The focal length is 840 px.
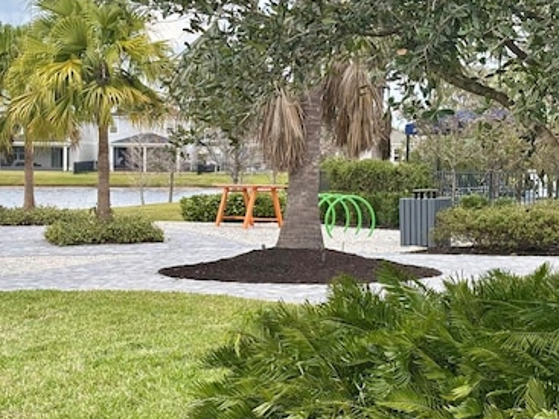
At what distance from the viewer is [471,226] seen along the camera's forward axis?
13.1 meters

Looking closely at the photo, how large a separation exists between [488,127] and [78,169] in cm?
5092

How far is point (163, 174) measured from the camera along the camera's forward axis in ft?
113

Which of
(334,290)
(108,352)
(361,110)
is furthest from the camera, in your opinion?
(361,110)

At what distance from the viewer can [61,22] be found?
13.4 m

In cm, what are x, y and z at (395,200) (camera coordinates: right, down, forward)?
(256, -20, 1899)

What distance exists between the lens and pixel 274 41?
129 inches

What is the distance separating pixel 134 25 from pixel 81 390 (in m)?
8.48

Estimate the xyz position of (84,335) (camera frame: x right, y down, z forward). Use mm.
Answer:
(-1448, 940, 6158)

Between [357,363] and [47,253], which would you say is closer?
[357,363]

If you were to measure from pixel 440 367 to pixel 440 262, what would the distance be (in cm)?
910

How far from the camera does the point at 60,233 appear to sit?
46.4 feet

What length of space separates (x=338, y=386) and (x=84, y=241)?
11839 mm

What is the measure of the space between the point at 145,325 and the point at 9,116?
11.8 meters

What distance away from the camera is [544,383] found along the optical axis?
247 cm

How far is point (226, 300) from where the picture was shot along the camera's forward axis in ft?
26.1

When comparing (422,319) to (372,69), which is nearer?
(422,319)

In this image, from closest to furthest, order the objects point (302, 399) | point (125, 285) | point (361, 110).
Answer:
point (302, 399), point (125, 285), point (361, 110)

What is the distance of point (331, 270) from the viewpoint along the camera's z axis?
9.84 m

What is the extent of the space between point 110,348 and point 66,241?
8.57 metres

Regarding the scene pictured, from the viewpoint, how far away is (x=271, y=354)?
321 cm

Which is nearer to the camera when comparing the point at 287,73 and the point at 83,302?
the point at 287,73

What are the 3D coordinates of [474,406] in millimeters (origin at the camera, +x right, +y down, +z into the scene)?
(550, 556, 2416)
